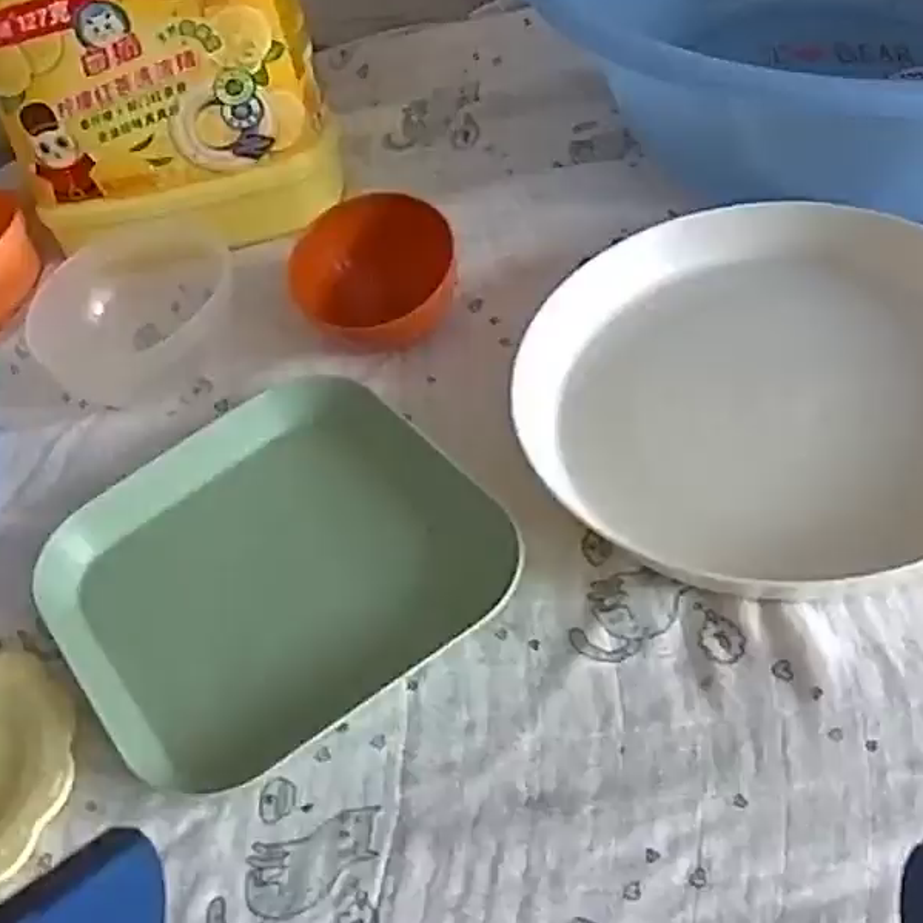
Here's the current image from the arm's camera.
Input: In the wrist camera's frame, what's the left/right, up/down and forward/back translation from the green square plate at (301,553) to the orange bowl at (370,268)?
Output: Right 1.3 cm, then up 11.5 cm, then forward 6.6 cm.
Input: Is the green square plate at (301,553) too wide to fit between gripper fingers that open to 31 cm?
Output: No.
